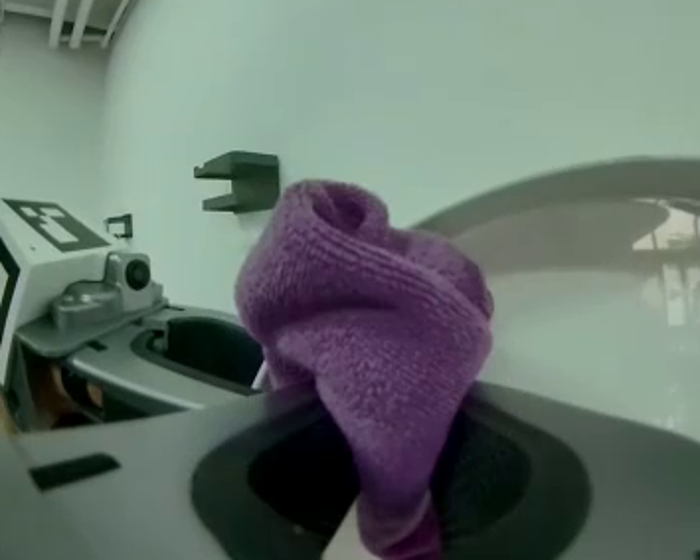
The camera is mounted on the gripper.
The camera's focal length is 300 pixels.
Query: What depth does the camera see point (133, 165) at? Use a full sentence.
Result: The distance from the camera to point (133, 165) is 114.1 centimetres.
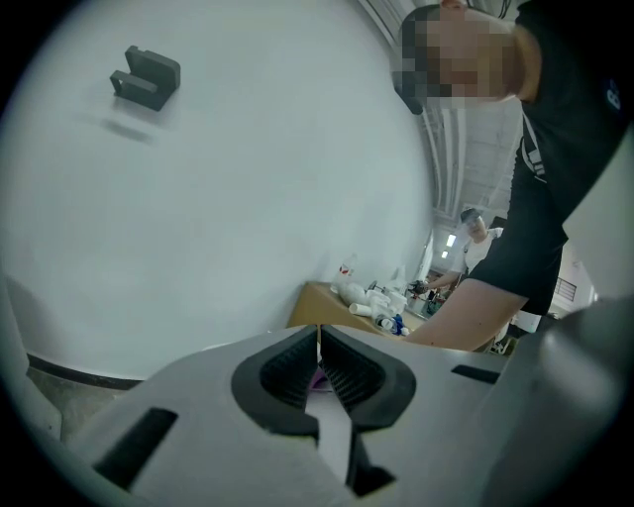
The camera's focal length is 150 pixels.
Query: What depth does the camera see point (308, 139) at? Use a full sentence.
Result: The distance from the camera to point (308, 139) is 48.9 centimetres.
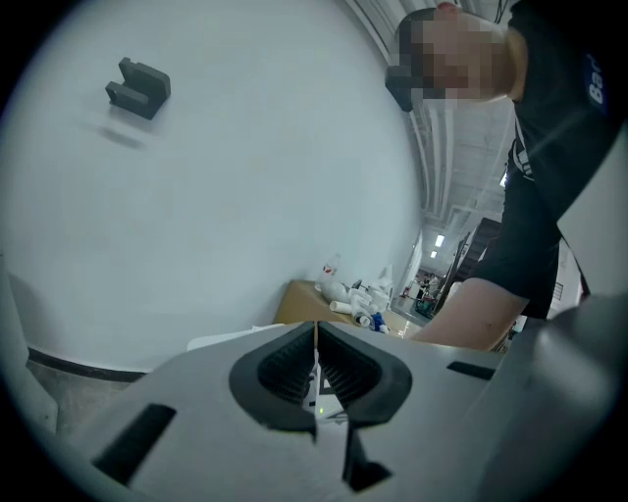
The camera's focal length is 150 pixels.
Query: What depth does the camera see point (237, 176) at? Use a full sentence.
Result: The distance from the camera to point (237, 176) is 43.1 centimetres.
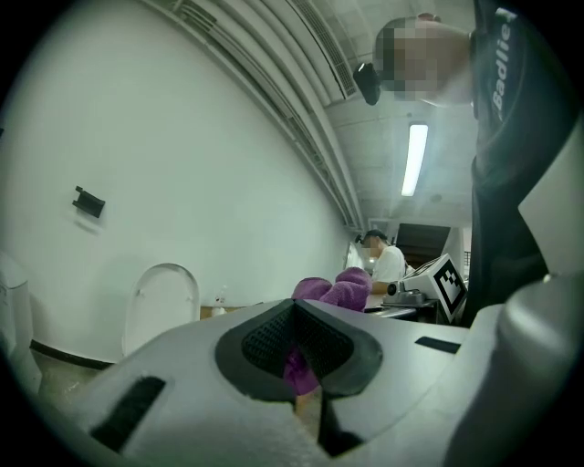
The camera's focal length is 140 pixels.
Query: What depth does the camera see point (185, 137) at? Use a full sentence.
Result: The distance from the camera to point (185, 137) is 65.3 centimetres.
